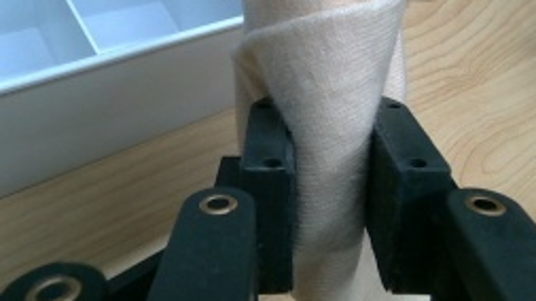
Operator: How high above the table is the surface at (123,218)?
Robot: about 0 mm
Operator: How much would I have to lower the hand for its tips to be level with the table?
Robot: about 93 mm
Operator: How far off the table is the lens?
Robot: about 182 mm
